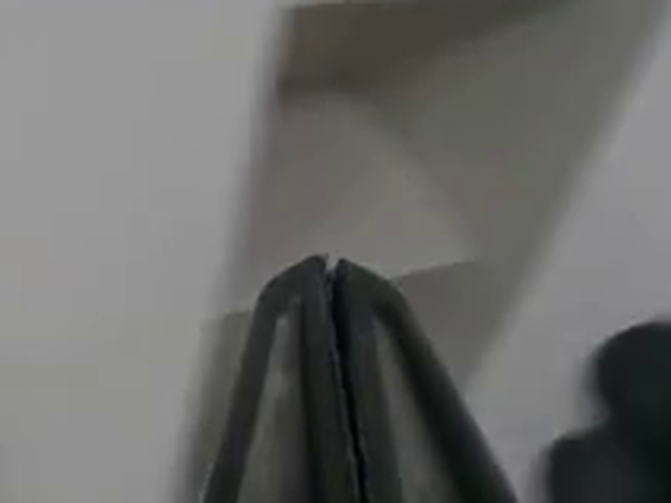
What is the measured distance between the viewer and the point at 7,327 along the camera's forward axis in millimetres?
405

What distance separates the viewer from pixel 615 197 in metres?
0.569

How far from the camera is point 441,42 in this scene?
57.9cm

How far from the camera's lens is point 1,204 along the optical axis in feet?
1.210

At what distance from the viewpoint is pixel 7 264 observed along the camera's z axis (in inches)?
15.24

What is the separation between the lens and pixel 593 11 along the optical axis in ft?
1.679

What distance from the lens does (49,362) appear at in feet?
1.410

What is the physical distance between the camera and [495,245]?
1.990 ft

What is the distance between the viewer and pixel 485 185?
1.945 ft
